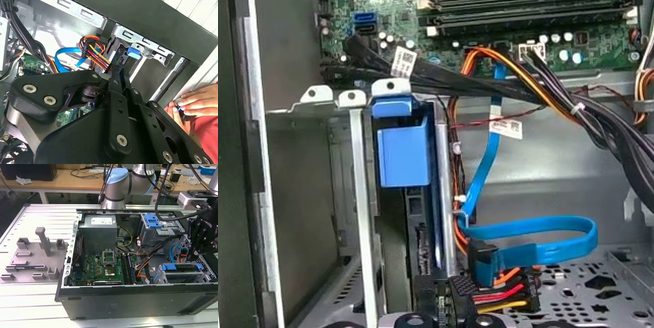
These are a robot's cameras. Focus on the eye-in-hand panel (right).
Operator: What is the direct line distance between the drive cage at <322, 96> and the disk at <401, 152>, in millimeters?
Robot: 44 millimeters
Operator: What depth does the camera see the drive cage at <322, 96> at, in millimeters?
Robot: 179 millimeters
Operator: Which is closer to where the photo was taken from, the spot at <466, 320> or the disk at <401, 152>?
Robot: The spot at <466, 320>
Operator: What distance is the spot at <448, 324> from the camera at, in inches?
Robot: 5.6 inches
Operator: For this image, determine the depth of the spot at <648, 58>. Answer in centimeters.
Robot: 29.3 centimeters
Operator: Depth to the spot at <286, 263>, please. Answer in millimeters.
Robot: 224 millimeters
